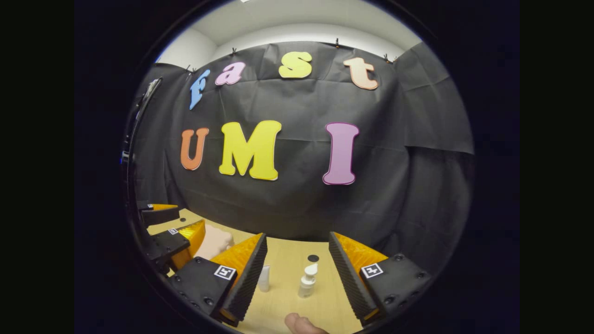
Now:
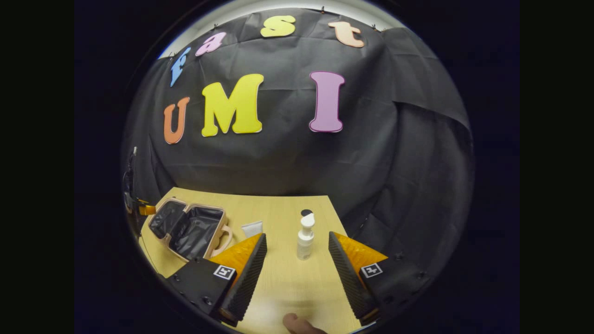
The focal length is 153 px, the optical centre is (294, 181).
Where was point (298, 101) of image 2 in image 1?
[314, 153]
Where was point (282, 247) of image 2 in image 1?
[285, 286]
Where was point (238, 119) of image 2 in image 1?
[255, 165]
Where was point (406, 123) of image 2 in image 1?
[417, 167]
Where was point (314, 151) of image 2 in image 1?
[326, 201]
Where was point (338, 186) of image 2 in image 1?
[347, 233]
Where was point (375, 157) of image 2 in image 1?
[385, 205]
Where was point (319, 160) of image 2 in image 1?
[330, 209]
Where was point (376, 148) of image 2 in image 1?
[387, 197]
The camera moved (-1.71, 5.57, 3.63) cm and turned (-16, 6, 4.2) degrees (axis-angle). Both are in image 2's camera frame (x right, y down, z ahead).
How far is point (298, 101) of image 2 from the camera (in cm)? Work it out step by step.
In image 1: (314, 153)
Lens distortion: too large to triangulate
Depth ≈ 60.3 cm
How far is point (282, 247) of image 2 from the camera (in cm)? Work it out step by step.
In image 1: (285, 286)
Lens distortion: too large to triangulate
Depth ≈ 51.0 cm
